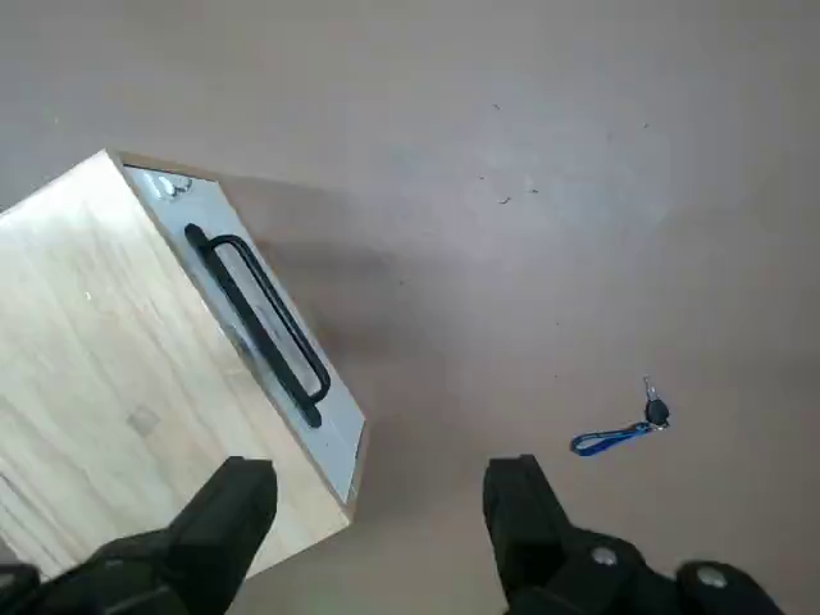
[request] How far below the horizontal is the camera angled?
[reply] 80°
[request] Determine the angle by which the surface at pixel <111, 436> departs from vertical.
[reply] 89°
